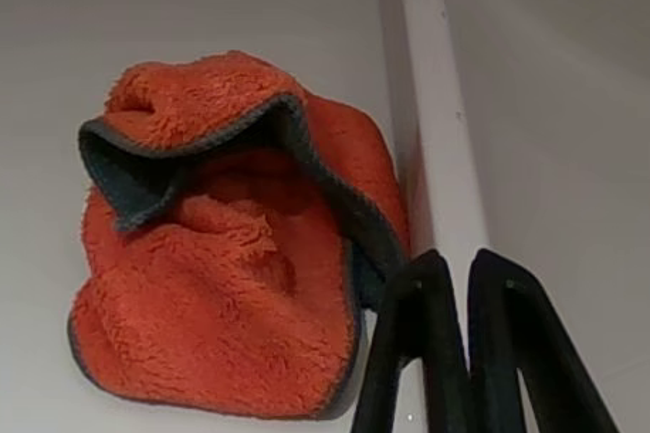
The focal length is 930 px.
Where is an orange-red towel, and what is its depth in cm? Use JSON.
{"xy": [246, 220], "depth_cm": 28.2}
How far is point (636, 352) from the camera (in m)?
0.341
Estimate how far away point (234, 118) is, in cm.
27.0
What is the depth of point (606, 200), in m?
0.387
